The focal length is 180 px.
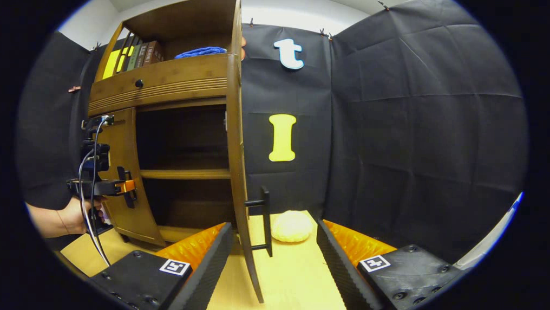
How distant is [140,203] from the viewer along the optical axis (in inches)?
16.44

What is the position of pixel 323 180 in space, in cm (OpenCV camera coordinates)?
(34.9, 20.6, 119.2)

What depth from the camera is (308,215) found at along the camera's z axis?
850 millimetres

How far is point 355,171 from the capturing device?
96.4 centimetres

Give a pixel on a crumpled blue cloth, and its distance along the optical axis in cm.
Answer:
[202,51], 44.2 cm

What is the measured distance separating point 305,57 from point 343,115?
0.537 metres

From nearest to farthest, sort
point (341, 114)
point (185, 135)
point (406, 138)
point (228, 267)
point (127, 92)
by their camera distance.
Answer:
point (127, 92), point (228, 267), point (406, 138), point (185, 135), point (341, 114)

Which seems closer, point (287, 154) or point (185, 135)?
point (185, 135)

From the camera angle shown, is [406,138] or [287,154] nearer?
[406,138]

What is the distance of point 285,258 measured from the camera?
0.530m

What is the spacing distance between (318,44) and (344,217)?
1.440 metres

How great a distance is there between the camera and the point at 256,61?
941 mm

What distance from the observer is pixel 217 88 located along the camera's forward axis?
0.401 meters

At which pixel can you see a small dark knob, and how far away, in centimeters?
[139,83], 33.9 centimeters

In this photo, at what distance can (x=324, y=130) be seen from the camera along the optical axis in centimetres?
113.6

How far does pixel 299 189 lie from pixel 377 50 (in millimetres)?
1104

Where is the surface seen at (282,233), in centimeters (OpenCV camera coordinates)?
(3.1, 34.4, 61.0)

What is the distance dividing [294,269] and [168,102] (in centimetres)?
70.1

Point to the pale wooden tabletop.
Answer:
(292, 282)

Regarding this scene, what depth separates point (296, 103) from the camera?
105.4 cm
